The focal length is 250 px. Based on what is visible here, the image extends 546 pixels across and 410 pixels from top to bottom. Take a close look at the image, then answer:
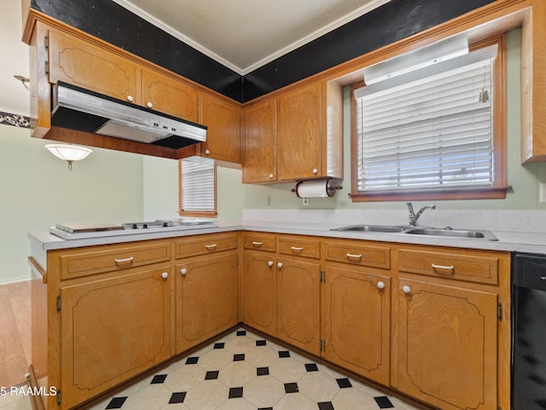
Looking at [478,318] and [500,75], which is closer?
[478,318]

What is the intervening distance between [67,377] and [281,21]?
2734 mm

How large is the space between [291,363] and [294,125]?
6.19 ft

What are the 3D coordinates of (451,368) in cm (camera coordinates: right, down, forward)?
(89, 81, 123)

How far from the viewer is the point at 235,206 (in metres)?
3.08

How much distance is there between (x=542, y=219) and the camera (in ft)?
4.63

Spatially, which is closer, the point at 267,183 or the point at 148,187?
the point at 267,183

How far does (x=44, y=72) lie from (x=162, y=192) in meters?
2.53

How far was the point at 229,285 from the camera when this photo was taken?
2157 millimetres

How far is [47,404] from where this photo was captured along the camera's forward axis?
1.27 m

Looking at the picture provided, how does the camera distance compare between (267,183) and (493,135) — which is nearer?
(493,135)

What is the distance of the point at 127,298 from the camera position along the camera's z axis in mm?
1534

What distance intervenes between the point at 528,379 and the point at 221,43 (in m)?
3.00

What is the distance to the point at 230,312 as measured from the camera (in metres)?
2.17

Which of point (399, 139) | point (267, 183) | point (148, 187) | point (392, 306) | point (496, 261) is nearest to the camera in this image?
point (496, 261)

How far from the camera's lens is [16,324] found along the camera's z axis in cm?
245

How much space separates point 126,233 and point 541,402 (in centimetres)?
215

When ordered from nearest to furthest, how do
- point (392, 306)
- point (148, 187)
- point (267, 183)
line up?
point (392, 306), point (267, 183), point (148, 187)

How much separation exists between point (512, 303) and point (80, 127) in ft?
8.84

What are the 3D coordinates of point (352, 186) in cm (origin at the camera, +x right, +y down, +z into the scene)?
(69, -16, 217)

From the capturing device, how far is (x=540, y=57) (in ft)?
3.96

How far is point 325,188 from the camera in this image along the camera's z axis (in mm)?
2112

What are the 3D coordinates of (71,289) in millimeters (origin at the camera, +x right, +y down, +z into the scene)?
(-1037, 436, 1318)
